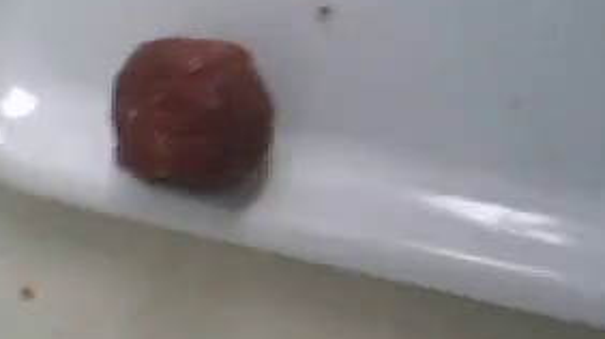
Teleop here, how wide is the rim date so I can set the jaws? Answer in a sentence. For the rim date, the width is 27 millimetres.
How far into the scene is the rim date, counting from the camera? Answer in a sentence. As far as I can tell, the rim date is 170 millimetres from the camera.
